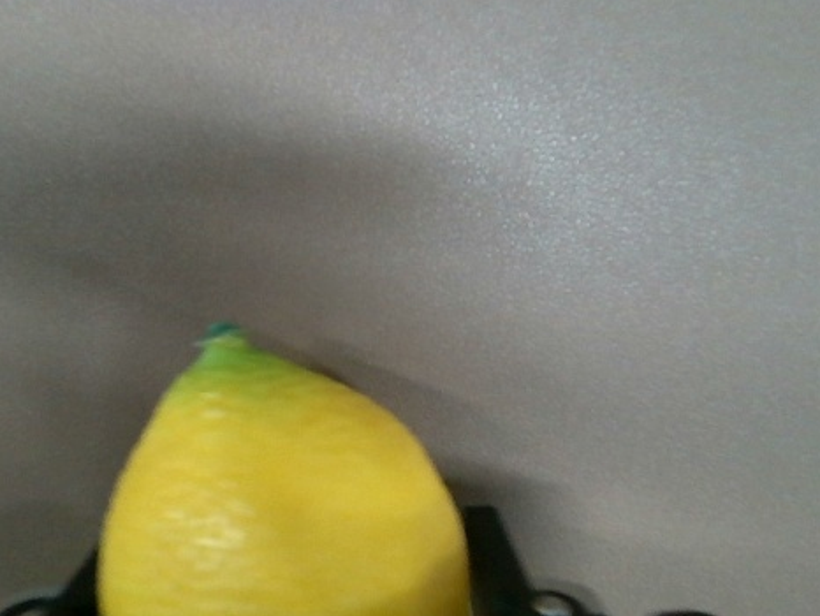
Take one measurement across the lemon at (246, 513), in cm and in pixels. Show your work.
Real span ~ 6.1 cm
Opposite edges: (108, 513), (456, 513)
Span in the image = 456 - 108 = 348 px
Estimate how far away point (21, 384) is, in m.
0.149
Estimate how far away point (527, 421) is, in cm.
15.1
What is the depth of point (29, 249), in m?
0.144
